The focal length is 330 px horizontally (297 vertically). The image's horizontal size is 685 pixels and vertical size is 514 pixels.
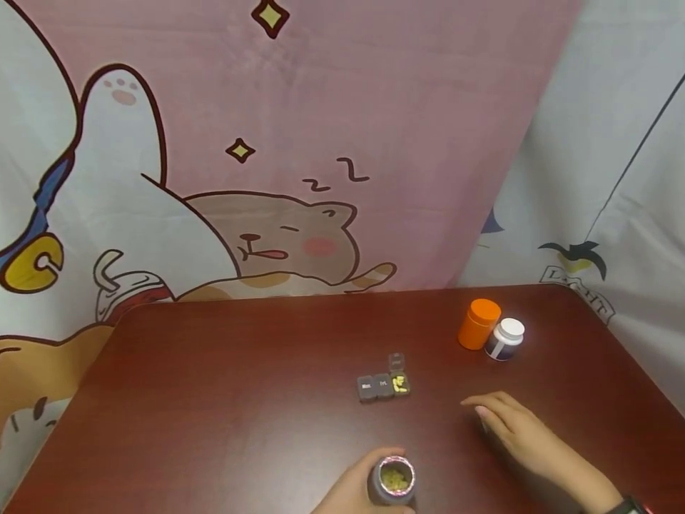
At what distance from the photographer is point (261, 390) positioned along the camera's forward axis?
0.568 metres

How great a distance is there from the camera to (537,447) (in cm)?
38.4

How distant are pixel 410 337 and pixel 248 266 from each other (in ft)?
1.195

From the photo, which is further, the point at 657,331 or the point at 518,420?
the point at 657,331

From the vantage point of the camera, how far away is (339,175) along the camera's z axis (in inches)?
20.49

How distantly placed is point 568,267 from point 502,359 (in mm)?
279

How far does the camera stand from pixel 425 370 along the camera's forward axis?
606 millimetres

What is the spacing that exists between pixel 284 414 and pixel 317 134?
0.485m

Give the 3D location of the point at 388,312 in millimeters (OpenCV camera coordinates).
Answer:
(101, 134, 713)

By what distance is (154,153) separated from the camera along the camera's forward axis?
18.99 inches

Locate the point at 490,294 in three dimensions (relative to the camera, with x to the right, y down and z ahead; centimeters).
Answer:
(34.5, 9.7, 76.0)

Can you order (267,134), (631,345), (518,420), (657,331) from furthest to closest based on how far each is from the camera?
(631,345)
(657,331)
(267,134)
(518,420)

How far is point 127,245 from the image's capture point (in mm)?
627

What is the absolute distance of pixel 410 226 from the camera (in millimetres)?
606

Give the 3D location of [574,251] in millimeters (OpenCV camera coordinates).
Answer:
(474, -13, 660)

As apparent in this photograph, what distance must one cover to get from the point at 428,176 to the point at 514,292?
1.396 ft

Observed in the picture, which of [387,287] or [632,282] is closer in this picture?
[632,282]

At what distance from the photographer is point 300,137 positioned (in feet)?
1.560

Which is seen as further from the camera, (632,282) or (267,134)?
(632,282)

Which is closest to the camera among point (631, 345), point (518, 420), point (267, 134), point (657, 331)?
point (518, 420)

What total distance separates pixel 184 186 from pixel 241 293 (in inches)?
11.63

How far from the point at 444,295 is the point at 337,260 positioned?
0.274m

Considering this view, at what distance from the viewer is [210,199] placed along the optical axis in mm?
550
